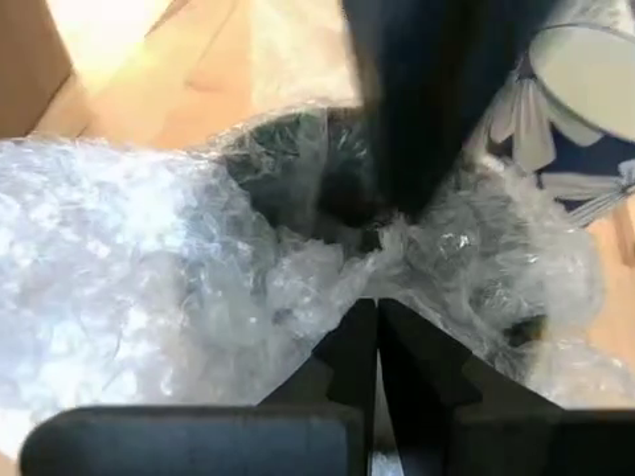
Operator: Judging from the image, how far is the spot at pixel (461, 106) from the spot at pixel (367, 102) (cm)?
Robot: About 2.2 centimetres, straight-line.
Operator: Is the spot at pixel (420, 175) set back farther from the camera than the spot at pixel (259, 29)? Write 1 for yes and 0 for no.
Robot: 0
Operator: Depth check: which is nearer the camera, the spot at pixel (599, 107) or the spot at pixel (212, 45)?
Robot: The spot at pixel (599, 107), by the look of it.
Operator: Depth reading at the spot at pixel (461, 106) (cm)?
Robot: It's roughly 9.5 centimetres from the lens.
